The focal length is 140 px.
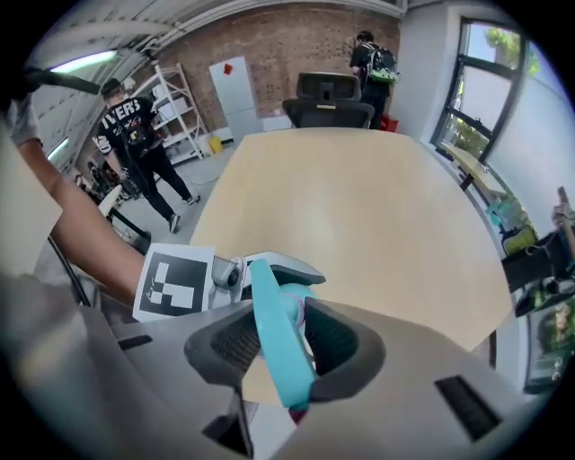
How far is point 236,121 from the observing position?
68.29 inches

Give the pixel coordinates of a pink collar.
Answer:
(299, 308)

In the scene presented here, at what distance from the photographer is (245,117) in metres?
1.689
